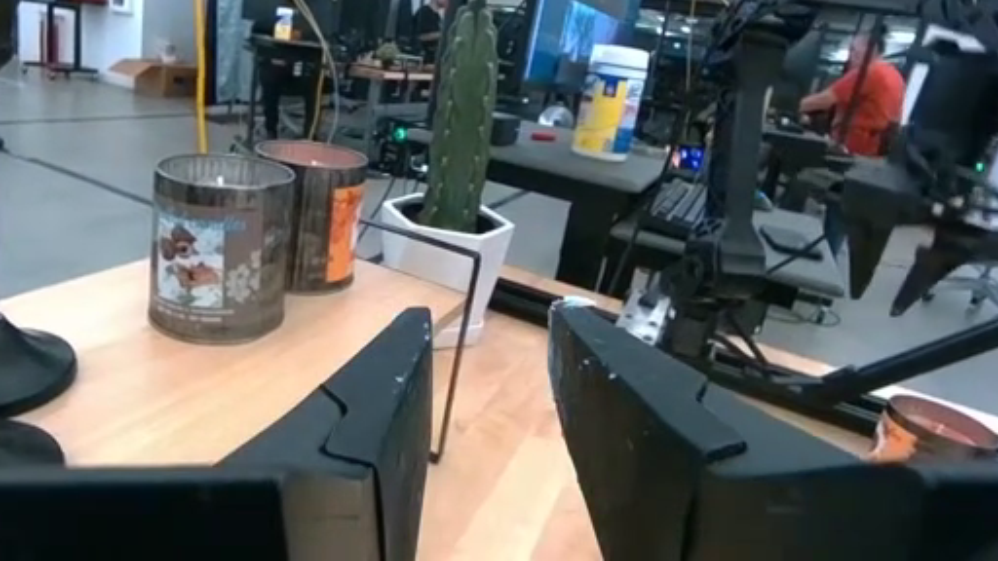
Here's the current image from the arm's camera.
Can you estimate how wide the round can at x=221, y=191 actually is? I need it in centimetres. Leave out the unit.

6.8

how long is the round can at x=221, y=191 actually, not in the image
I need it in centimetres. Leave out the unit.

10.7

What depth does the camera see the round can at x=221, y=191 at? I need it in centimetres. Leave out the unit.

31.6

